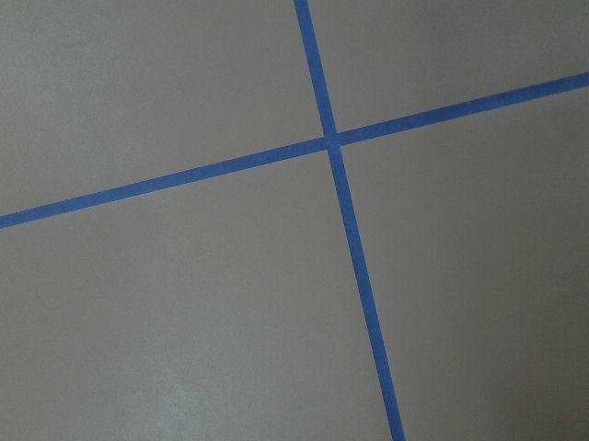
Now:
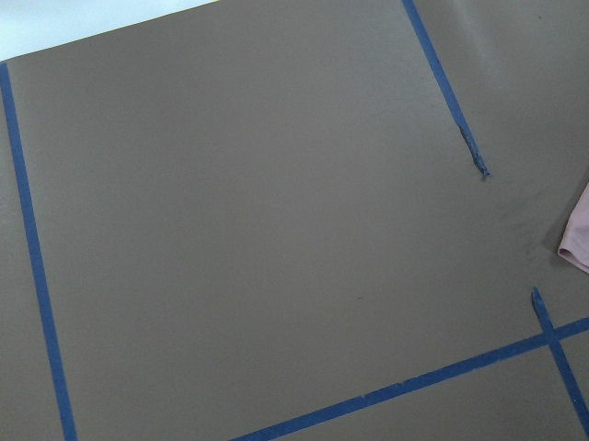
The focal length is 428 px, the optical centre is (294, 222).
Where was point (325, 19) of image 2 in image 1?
out of view
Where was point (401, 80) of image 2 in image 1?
out of view
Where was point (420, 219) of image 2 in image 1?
out of view
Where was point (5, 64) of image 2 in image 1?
out of view
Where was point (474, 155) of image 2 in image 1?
out of view
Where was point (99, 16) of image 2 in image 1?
out of view
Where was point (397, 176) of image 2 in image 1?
out of view
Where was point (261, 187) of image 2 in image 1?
out of view
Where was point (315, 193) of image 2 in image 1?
out of view
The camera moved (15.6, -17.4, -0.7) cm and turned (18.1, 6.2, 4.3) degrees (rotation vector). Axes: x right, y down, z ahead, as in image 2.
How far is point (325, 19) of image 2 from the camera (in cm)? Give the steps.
In image 1: out of view, so can't triangulate
Estimated depth: about 42.7 cm
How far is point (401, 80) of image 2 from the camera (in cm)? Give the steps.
In image 1: out of view, so can't triangulate
Estimated depth: about 41.4 cm
